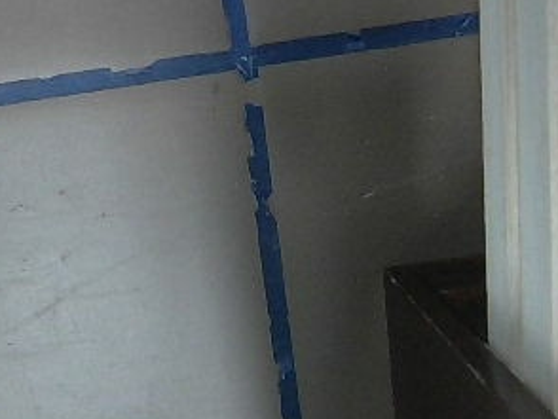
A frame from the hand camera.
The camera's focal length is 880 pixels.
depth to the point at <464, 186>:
44.2 centimeters
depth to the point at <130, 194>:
42.8 centimeters
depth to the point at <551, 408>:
27.9 centimeters
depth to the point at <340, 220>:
44.0 centimeters
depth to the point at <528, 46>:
28.3 centimeters
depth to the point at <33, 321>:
43.4 centimeters
